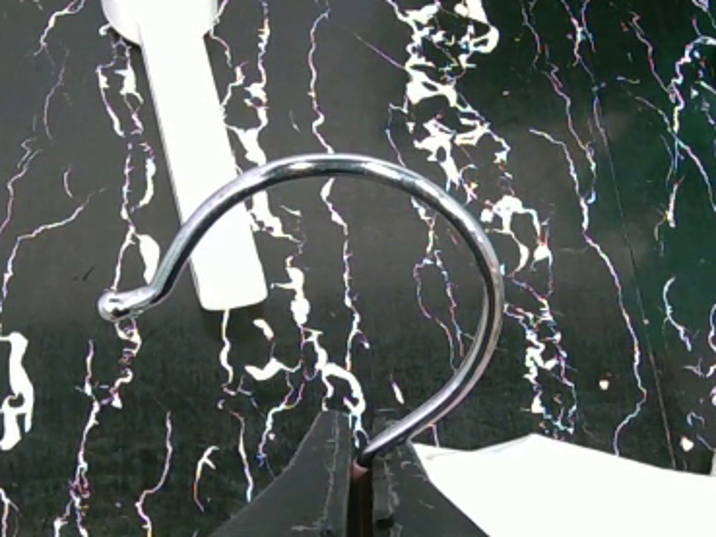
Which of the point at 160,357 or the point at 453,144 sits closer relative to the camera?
the point at 160,357

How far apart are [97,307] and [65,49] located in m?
0.145

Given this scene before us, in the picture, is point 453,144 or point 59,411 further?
point 453,144

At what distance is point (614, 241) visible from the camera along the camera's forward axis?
397mm

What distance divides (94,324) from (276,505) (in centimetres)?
27.3

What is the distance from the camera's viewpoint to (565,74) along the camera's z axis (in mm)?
438

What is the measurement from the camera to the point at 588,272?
0.387m

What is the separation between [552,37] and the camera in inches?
17.67

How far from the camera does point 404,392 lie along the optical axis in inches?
13.70

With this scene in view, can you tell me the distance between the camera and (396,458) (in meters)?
0.121

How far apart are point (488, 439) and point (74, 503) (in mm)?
183

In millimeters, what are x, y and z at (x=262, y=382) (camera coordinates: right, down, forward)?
(-43, 52, 342)

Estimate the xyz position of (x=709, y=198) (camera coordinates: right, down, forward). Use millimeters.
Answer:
(193, -38, 416)

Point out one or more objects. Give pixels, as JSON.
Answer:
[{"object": "grey metal hook", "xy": [486, 254]}]

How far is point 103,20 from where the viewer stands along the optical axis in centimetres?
41.4

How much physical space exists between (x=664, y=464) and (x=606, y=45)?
24.6cm

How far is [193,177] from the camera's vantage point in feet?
1.174

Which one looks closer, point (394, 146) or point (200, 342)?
point (200, 342)
